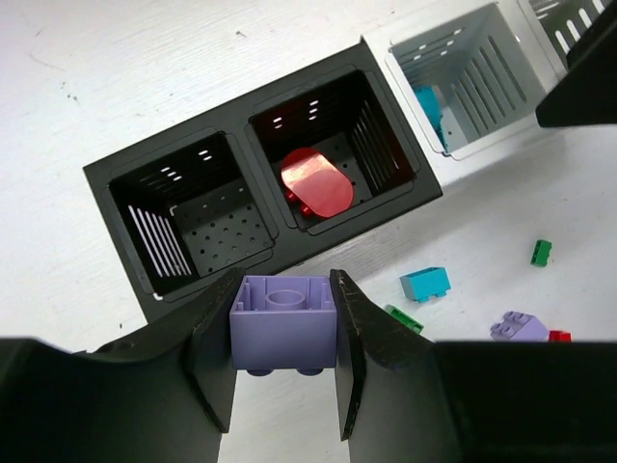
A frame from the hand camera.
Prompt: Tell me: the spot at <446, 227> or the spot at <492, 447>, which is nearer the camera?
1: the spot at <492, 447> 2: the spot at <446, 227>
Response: 1

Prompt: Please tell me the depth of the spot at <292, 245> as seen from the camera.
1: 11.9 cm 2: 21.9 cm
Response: 2

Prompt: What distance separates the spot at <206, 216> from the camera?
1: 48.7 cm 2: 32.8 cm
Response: 2

